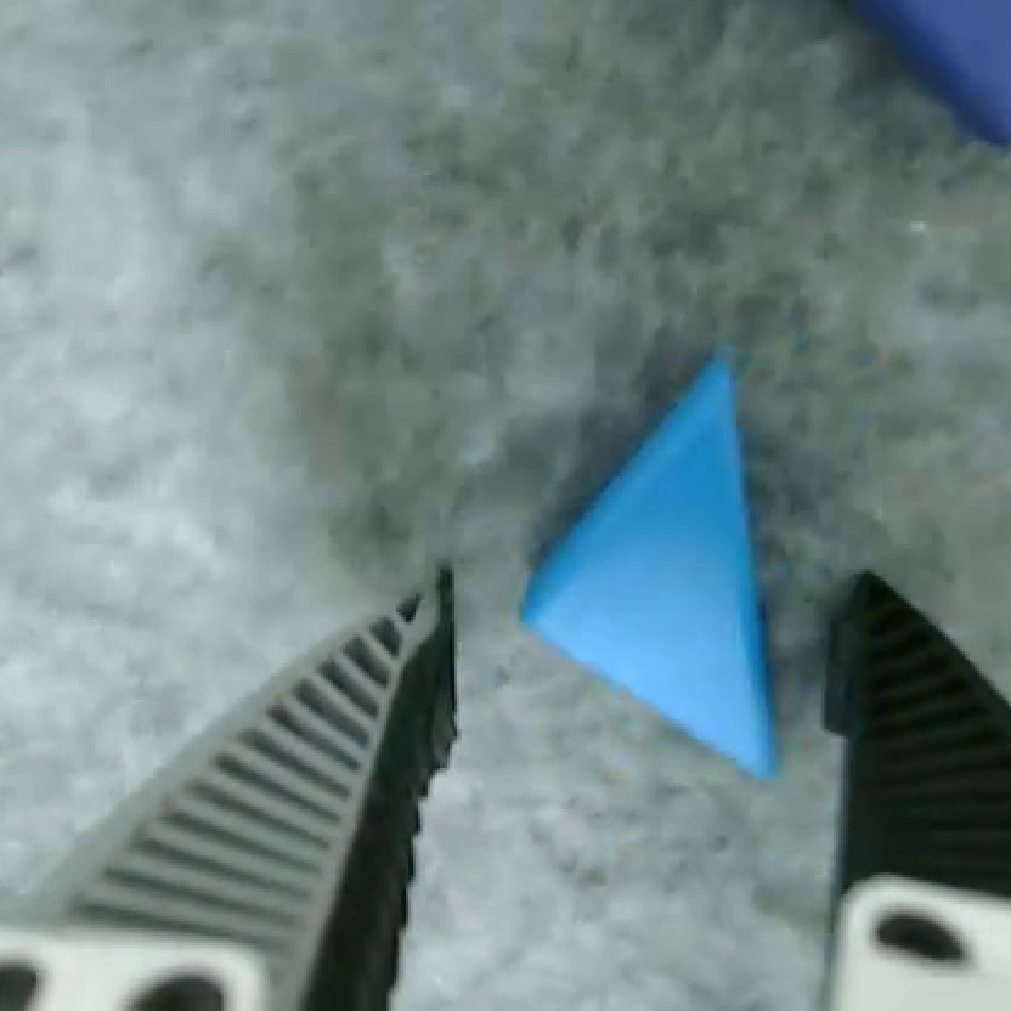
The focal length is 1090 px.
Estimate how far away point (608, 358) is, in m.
0.117
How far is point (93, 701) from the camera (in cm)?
13.2
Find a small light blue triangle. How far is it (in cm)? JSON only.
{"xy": [659, 586], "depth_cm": 11.5}
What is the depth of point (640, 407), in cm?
11.8
